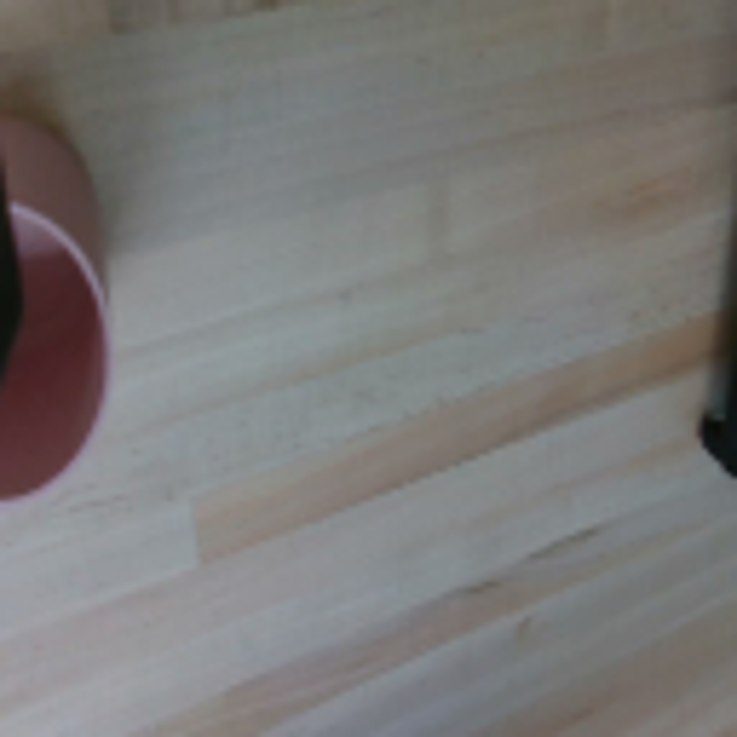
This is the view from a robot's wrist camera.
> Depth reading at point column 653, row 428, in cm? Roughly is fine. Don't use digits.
Fifty-six centimetres.
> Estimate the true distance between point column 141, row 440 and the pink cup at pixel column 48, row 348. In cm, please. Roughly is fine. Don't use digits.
Seven centimetres.
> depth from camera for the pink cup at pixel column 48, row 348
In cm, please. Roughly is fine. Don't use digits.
Thirty-five centimetres.
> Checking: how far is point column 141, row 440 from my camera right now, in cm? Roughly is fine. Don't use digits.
Forty-one centimetres.
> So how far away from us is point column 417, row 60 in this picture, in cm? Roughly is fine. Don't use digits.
Forty-one centimetres.
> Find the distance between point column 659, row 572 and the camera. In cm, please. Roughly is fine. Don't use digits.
Sixty-one centimetres.
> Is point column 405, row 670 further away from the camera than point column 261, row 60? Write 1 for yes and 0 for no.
1
